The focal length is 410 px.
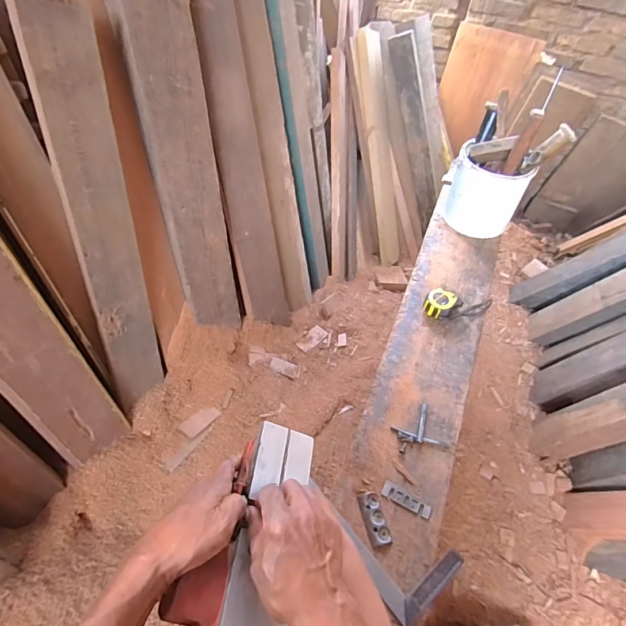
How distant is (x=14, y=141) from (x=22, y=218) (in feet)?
0.406

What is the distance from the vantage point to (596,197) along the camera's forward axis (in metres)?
1.854

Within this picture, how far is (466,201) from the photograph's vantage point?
1.038 meters

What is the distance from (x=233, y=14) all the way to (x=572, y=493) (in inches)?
58.79

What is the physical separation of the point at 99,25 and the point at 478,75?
1510 millimetres

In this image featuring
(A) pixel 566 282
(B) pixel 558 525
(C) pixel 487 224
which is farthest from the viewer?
(A) pixel 566 282

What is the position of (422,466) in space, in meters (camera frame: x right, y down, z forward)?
(0.190, 0.266, 0.716)

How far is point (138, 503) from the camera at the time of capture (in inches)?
32.98

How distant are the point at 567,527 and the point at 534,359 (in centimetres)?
54.6

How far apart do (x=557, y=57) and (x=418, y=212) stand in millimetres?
774

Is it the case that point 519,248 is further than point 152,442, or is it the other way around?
point 519,248

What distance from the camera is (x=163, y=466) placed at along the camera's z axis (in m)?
0.887

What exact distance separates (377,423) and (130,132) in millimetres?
731

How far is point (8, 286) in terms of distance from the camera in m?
0.647

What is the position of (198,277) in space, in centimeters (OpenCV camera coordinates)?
(-27.4, -8.6, 98.8)

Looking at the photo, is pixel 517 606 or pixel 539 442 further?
pixel 539 442

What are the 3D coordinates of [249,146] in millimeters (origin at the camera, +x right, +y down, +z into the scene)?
(-143, -379, 943)

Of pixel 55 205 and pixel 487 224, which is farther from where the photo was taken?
pixel 487 224

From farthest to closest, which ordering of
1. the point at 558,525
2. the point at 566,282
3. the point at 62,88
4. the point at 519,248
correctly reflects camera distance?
the point at 519,248
the point at 566,282
the point at 558,525
the point at 62,88

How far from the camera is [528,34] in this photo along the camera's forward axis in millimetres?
1555

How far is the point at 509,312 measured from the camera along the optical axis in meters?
1.601

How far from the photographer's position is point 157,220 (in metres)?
0.914

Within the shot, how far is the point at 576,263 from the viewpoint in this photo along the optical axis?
141.3 cm
